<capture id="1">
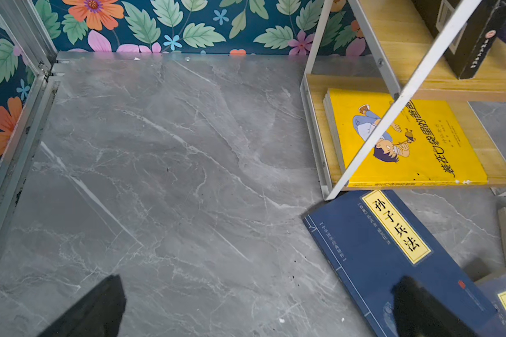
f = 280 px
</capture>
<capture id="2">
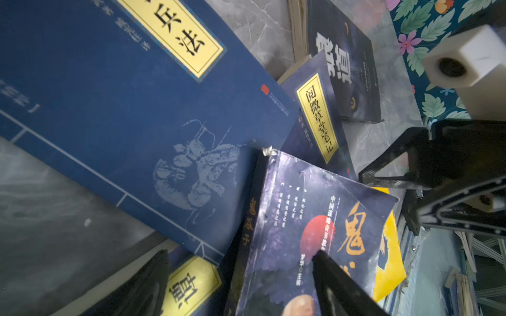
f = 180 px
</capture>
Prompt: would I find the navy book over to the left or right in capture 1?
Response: right

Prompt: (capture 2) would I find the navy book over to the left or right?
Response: left

